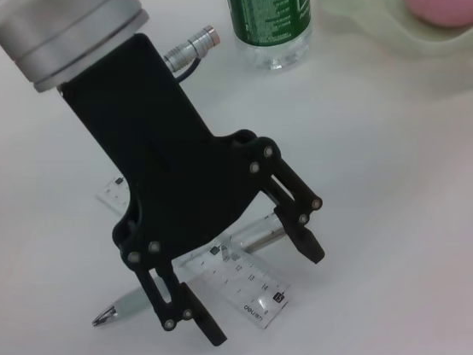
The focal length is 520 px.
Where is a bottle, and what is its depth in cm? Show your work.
Position in the image: (266, 5)
Edges: (229, 13), (309, 8)
Size in pixels = sqrt((309 - 229)**2 + (13 - 8)**2) = 80 px
True size ~ 5.7 cm
Depth = focal length * true size / size in pixels = 520 * 5.7 / 80 = 37.0 cm
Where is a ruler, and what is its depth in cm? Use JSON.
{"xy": [254, 288], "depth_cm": 30.4}
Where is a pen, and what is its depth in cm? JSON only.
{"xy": [121, 308], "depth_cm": 30.7}
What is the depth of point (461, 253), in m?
0.292
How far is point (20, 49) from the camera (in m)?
0.181
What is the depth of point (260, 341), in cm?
28.6
